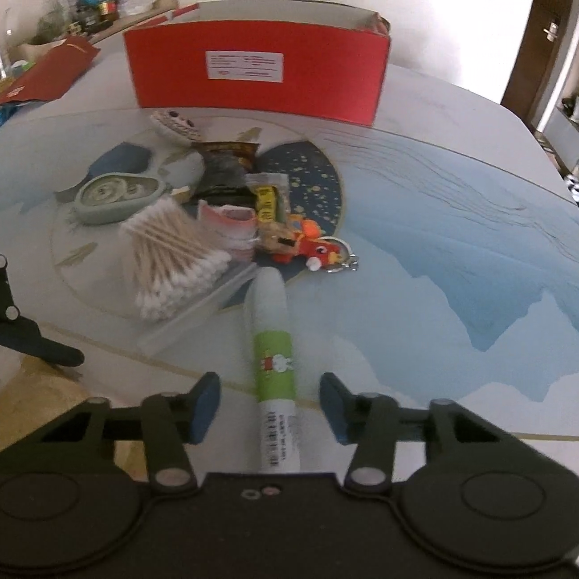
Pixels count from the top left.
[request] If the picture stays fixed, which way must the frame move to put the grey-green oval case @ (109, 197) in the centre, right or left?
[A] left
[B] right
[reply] A
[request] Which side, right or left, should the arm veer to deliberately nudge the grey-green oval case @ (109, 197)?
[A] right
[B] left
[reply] B
